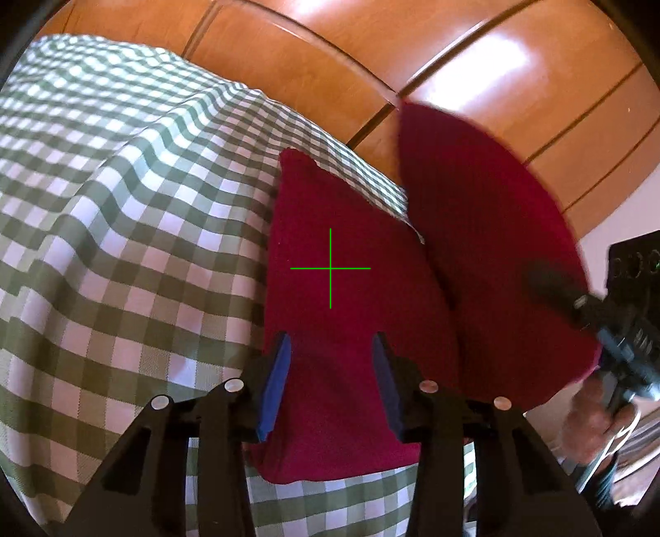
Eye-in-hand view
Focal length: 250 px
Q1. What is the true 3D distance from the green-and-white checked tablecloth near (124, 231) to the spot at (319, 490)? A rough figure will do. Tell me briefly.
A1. Somewhere around 19 centimetres.

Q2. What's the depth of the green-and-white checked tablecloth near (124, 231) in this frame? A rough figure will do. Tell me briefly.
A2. Around 11 centimetres.

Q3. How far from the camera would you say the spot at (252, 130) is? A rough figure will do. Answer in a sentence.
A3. Its depth is about 25 centimetres.

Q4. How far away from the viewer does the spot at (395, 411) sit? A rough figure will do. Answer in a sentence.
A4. The depth is 8 centimetres.

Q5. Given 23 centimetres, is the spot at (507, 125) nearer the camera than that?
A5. nope

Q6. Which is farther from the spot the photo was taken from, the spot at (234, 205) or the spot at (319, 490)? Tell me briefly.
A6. the spot at (234, 205)

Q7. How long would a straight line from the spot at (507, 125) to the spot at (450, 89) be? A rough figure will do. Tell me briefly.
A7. Close to 19 centimetres.

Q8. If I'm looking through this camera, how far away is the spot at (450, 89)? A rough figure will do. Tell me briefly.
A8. Around 37 centimetres.

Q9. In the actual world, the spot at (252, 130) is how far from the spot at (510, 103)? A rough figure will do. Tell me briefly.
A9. Roughly 57 centimetres.

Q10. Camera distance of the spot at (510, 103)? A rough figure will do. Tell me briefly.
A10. About 36 centimetres from the camera.

